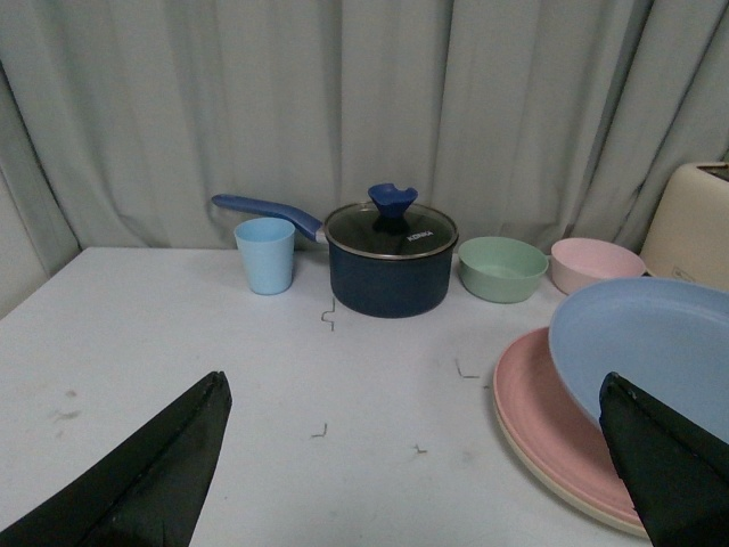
Report the depth value at the spot at pixel (52, 517).
=> 61 mm
Find the distance between the spot at pixel (444, 166) and the camera.
=> 602 mm
what is distance of the spot at pixel (195, 203) to the camera
=> 643 mm
Verify: the spot at pixel (264, 431) has smaller depth from the camera than the spot at pixel (458, 18). Return a boolean.
=> True
I'd like the distance from the camera to the spot at pixel (448, 143).
=> 582 mm
what is distance of the spot at pixel (193, 347) to the camera
=> 514 mm
